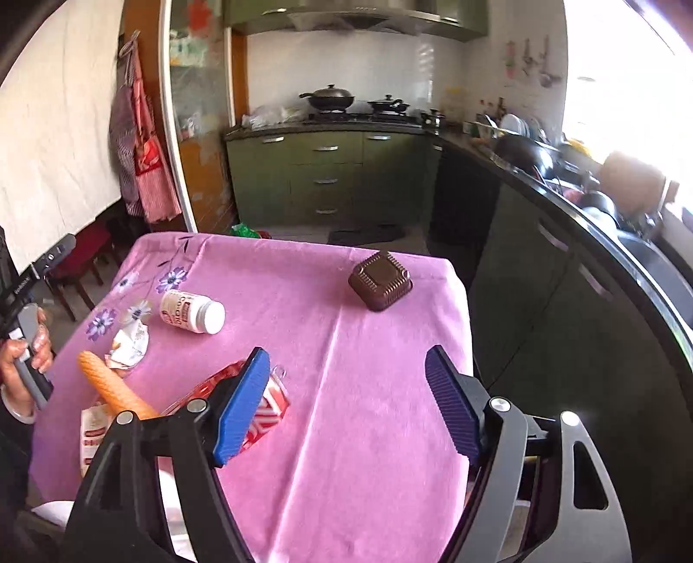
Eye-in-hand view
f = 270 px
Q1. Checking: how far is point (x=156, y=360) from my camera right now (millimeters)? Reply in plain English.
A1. The scene depth at point (x=156, y=360) is 259 mm.

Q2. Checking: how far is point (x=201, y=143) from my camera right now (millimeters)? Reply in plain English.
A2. The scene depth at point (x=201, y=143) is 1168 mm.

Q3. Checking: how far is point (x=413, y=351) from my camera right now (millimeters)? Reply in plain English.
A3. The scene depth at point (x=413, y=351) is 281 mm.

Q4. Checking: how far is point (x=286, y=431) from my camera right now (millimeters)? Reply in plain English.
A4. The scene depth at point (x=286, y=431) is 212 mm.

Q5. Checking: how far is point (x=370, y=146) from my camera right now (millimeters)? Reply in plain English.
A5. The scene depth at point (x=370, y=146) is 1473 mm.

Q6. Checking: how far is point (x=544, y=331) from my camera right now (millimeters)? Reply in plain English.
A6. The scene depth at point (x=544, y=331) is 551 mm.

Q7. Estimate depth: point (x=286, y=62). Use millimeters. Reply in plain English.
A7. The range from the camera to point (x=286, y=62) is 1455 mm.

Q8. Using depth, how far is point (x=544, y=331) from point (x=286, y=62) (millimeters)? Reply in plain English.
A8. Taking depth into account, point (x=544, y=331) and point (x=286, y=62) are 2241 mm apart.

